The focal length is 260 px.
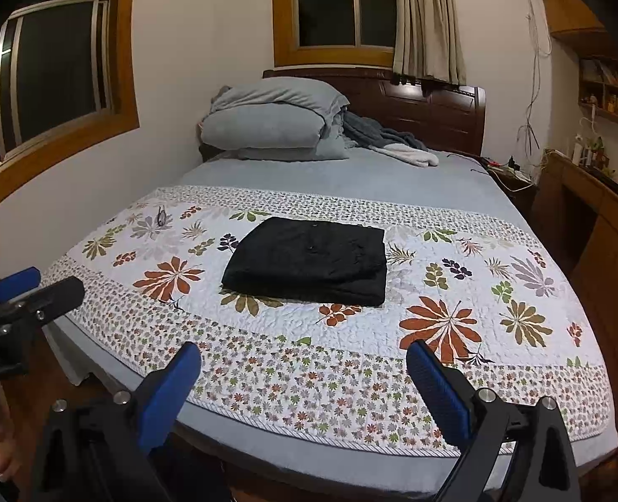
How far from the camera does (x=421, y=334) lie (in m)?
0.41

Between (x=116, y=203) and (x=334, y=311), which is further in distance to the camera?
(x=116, y=203)

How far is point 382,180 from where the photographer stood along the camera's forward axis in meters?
1.08

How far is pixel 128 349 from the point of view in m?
0.38

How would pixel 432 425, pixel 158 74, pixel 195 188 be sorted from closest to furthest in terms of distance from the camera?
pixel 432 425 → pixel 195 188 → pixel 158 74

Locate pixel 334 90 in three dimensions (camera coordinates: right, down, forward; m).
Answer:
(0.150, -0.938, 1.280)

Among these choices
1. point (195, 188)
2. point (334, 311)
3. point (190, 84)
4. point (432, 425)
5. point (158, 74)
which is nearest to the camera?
point (432, 425)

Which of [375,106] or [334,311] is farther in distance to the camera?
[375,106]

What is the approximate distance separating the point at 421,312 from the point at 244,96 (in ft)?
4.48

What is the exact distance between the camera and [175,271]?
0.57m

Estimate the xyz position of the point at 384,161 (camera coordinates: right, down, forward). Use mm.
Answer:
(412, -490, 1297)

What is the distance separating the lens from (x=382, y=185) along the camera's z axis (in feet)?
3.37

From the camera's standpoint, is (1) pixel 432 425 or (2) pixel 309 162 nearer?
(1) pixel 432 425

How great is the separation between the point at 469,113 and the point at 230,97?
171.7cm

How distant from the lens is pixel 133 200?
4.751 feet

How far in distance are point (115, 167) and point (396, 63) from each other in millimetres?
2065

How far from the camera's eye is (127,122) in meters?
1.22

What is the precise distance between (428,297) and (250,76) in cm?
233.4

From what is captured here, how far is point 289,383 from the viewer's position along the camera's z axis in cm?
35.2

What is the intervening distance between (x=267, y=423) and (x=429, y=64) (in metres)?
2.12

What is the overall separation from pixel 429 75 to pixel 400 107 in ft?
1.20

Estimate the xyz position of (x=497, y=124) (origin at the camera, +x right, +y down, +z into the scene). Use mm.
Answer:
(1566, -1087, 1504)

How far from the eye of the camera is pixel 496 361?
33.5cm
